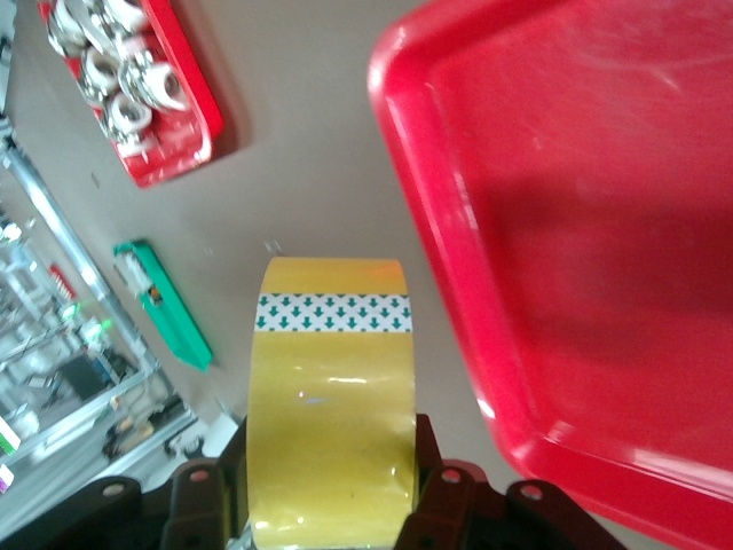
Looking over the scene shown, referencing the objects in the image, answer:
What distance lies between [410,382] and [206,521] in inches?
2.55

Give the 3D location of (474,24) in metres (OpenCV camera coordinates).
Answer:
(0.051, -0.122, 0.212)

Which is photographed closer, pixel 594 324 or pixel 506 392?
pixel 594 324

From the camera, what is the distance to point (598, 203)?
0.228 m

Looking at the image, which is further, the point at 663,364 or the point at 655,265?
the point at 663,364

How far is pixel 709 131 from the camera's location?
18.2 cm

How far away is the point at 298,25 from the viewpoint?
1.033 feet

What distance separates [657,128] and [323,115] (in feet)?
0.756

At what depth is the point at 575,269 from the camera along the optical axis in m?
0.257

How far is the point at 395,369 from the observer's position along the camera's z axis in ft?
0.437

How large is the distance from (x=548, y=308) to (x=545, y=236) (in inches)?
2.05

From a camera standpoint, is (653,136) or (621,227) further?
(621,227)

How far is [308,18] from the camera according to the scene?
12.04 inches

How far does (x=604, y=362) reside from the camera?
10.81 inches

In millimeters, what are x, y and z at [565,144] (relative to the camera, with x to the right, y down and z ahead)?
(100, -68, 226)

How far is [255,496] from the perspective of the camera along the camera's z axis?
131 mm

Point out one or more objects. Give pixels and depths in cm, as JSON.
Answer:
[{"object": "tray", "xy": [597, 288], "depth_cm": 25.3}, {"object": "tape", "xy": [331, 344], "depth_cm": 13.5}]

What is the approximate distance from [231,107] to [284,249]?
0.515 ft
